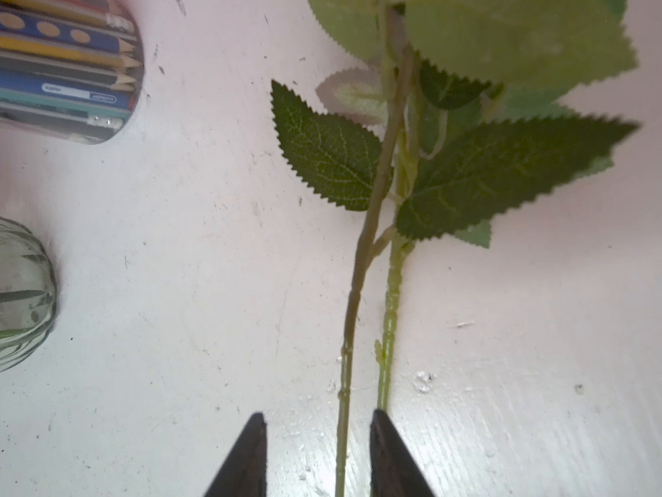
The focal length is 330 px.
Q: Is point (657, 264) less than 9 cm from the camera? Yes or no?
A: No.
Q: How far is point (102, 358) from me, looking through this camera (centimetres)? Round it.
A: Roughly 22 cm.
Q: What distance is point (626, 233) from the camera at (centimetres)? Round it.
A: Roughly 13 cm.
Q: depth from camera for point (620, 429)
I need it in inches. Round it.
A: Roughly 5 in.
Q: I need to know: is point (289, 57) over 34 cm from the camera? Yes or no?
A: No.
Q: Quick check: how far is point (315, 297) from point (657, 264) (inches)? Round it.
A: Roughly 5 in.
